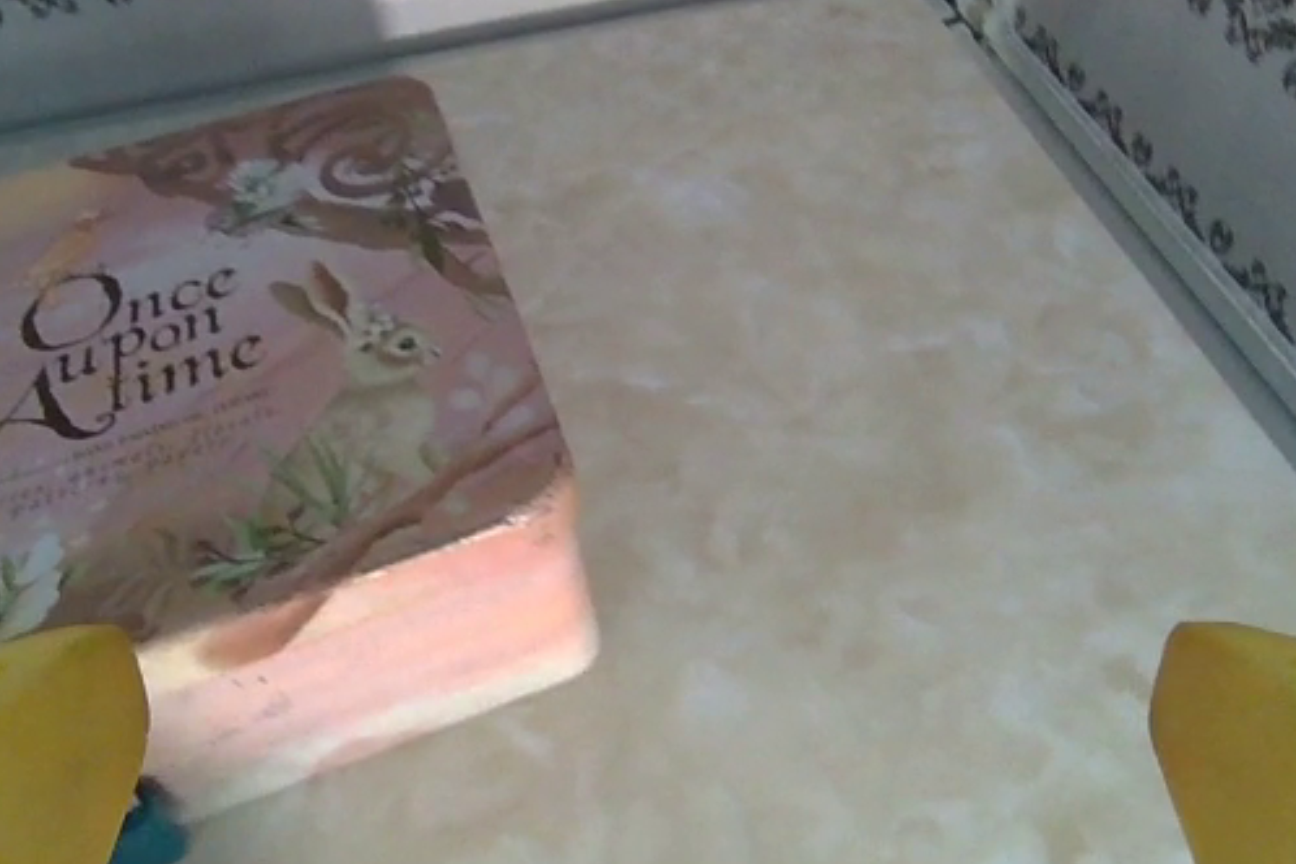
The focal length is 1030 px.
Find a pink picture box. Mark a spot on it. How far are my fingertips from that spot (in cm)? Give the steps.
Where the fingertips would meet: pixel (650, 676), depth: about 9.3 cm
Pink picture box: pixel (193, 389), depth: about 24.6 cm
Forward = object depth - fingertip depth = 24.6 - 9.3 = 15.3 cm
Right of the fingertips: about -10.9 cm
Down from the fingertips: about -1.1 cm
Straight-line distance = sqrt(forward^2 + right^2 + down^2) = sqrt(15.3^2 + (-10.9)^2 + (-1.1)^2) = 18.8 cm
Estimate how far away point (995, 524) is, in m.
0.299
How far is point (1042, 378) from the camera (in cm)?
33.4
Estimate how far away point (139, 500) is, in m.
0.225
